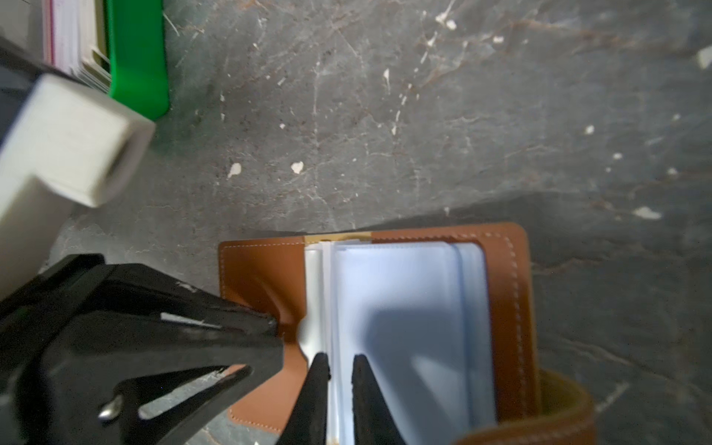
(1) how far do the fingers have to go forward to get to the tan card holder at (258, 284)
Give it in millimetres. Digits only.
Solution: 54
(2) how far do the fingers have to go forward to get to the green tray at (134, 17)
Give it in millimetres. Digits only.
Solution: 171
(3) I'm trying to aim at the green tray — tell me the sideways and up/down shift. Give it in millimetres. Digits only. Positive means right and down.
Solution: [-150, -133]
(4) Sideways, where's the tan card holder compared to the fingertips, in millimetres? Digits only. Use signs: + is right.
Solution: -46
